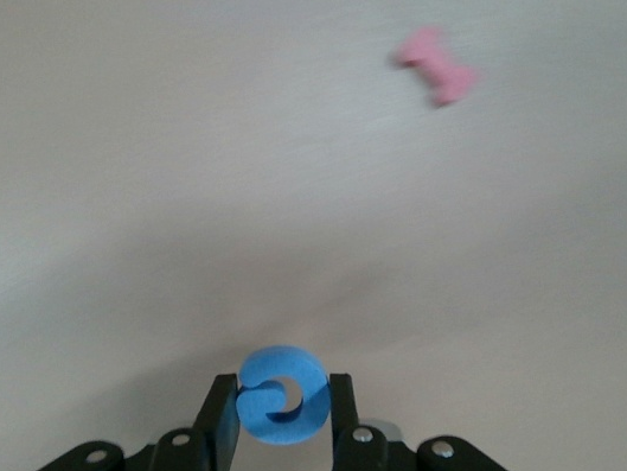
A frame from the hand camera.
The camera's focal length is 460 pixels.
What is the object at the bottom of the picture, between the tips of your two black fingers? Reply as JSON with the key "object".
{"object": "blue curled piece shaped like a letter or number"}
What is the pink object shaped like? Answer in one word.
Bone
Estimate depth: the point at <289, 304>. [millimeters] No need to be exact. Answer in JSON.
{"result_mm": 196}
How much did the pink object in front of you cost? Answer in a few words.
Can't tell from the photo.
